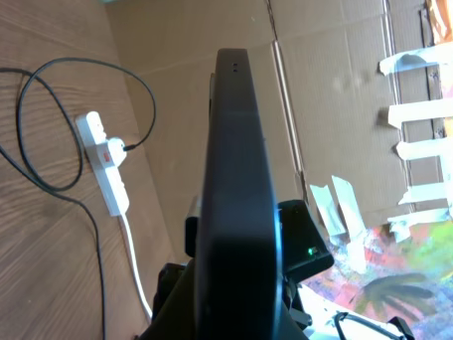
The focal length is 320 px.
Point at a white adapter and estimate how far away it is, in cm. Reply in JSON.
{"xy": [105, 149], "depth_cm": 58.6}
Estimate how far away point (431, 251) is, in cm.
98.9
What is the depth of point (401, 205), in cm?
96.5
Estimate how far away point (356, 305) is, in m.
1.040
